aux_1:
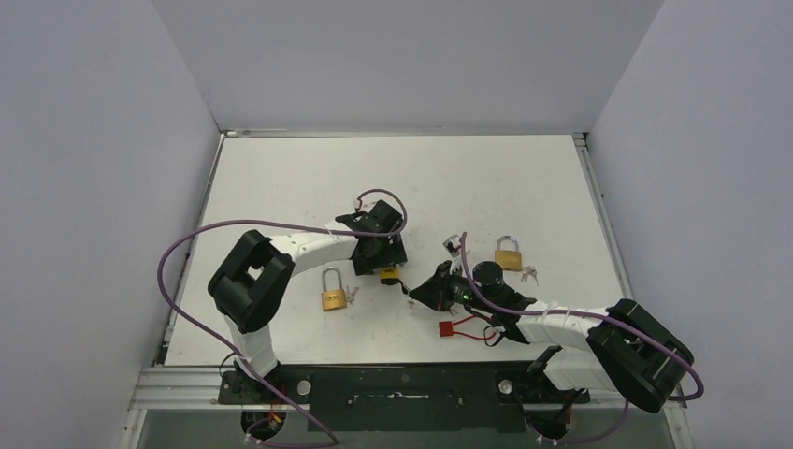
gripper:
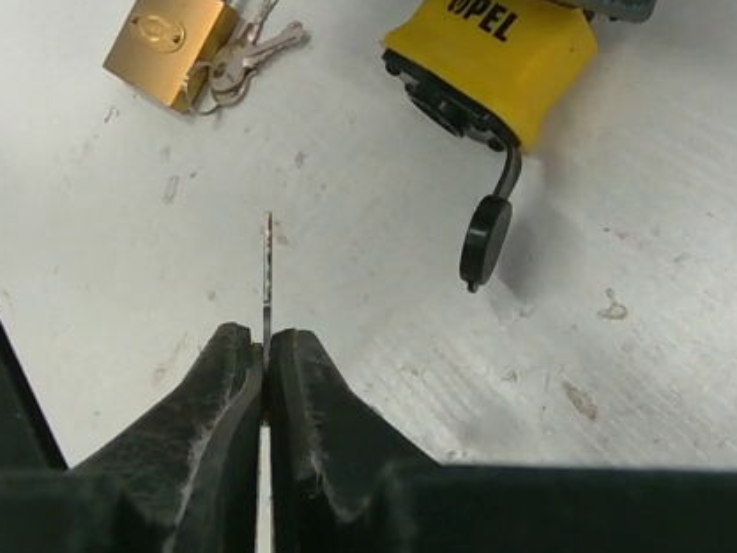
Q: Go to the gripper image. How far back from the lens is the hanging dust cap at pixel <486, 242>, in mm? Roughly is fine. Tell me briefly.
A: Around 196mm.
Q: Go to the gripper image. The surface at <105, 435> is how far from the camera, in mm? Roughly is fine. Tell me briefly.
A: The depth is 283mm.
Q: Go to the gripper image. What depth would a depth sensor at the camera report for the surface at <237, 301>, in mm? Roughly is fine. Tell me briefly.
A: The camera is 262mm from the surface at <237, 301>.
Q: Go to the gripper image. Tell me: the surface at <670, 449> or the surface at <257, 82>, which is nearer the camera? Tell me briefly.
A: The surface at <670, 449> is in front.
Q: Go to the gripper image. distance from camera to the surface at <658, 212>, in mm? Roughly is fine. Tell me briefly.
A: Around 195mm.
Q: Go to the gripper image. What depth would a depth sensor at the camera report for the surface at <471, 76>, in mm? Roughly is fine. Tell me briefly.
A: 197mm, roughly.
